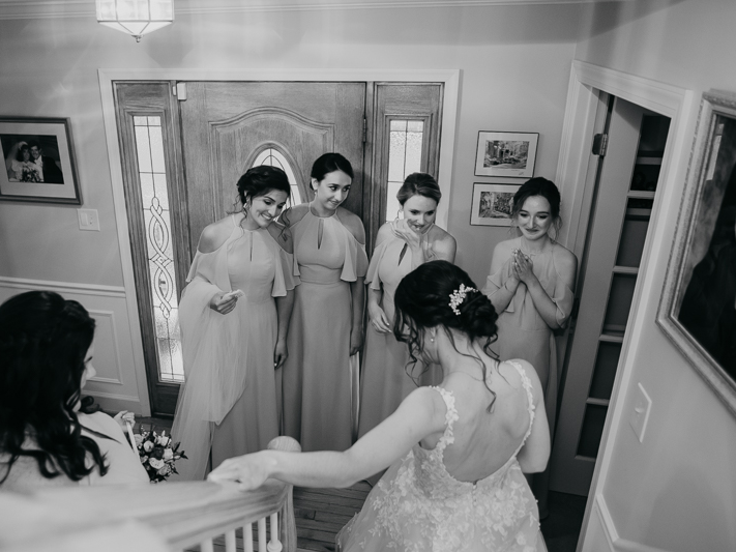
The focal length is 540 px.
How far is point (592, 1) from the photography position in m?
2.56

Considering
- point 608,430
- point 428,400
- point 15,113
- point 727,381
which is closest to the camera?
point 727,381

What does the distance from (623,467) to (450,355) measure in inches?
28.2

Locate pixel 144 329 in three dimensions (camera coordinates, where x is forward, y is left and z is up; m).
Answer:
(3.60, 1.50, -0.36)

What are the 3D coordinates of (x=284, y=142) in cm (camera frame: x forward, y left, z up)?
(309, 48, 77)

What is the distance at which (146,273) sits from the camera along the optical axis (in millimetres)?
3488

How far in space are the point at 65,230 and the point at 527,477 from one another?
319 cm

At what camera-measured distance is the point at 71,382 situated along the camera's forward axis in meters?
1.24

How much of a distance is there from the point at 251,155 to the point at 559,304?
6.18 ft

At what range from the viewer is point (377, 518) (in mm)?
1947

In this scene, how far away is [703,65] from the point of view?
141 cm

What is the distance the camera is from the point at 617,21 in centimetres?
216

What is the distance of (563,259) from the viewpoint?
2647 millimetres

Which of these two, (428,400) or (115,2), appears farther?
(115,2)

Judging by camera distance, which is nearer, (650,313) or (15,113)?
(650,313)

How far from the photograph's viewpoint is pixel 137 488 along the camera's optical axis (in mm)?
790

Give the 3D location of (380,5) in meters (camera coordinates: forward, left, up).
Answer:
(2.79, -0.06, 1.40)

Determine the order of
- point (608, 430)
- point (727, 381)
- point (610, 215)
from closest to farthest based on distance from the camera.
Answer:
point (727, 381)
point (608, 430)
point (610, 215)

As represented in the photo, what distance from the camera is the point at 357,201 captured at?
3107mm

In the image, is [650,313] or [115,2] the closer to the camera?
[650,313]

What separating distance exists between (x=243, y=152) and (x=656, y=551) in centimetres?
267

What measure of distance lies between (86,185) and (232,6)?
4.74ft

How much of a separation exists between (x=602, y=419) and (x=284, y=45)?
2.71 metres
